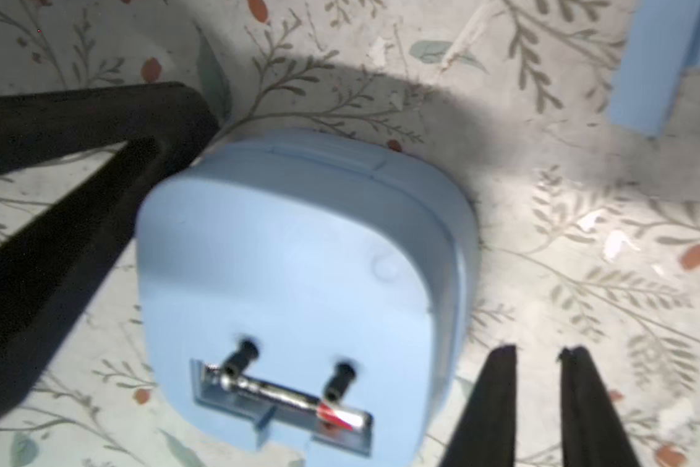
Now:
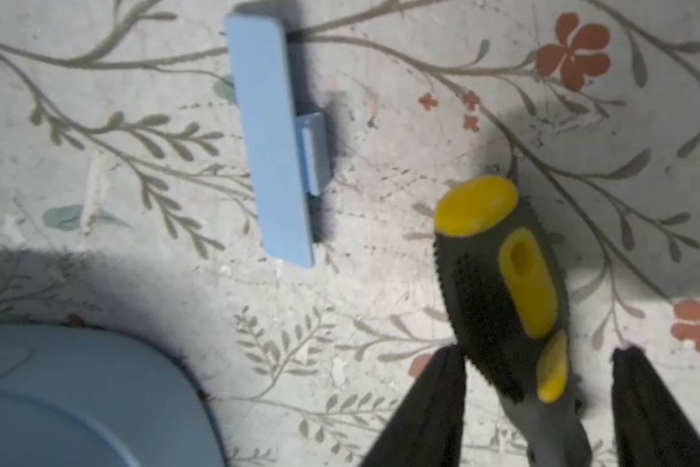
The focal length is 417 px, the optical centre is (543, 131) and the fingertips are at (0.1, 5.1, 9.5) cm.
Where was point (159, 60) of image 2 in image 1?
out of view
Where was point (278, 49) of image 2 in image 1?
out of view
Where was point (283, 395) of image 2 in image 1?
[551, 257]
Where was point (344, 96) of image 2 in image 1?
out of view
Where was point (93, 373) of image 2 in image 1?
[432, 188]
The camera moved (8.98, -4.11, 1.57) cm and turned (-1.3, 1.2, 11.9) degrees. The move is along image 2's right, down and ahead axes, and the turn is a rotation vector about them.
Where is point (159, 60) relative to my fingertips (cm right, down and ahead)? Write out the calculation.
In image 1: out of view, so can't triangulate
Estimated depth ≈ 10.0 cm
Right of the camera = (x − centre x) × depth / focal length = (159 − 543) × 10.0 / 417 = -9.2 cm
Down from the camera = (y − centre y) × depth / focal length = (60 − 131) × 10.0 / 417 = -1.7 cm
Offset = (right, down, depth) − fingertips = (-9.2, -1.7, 10.0) − (0.1, 5.1, 9.5) = (-9.3, -6.8, 0.5) cm
Between the fingers? no
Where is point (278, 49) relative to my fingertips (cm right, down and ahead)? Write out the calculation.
In image 1: out of view, so can't triangulate
Estimated depth ≈ 9.1 cm
Right of the camera = (x − centre x) × depth / focal length = (278 − 543) × 9.1 / 417 = -5.8 cm
Down from the camera = (y − centre y) × depth / focal length = (49 − 131) × 9.1 / 417 = -1.8 cm
Offset = (right, down, depth) − fingertips = (-5.8, -1.8, 9.1) − (0.1, 5.1, 9.5) = (-5.9, -6.9, -0.4) cm
Between the fingers? no
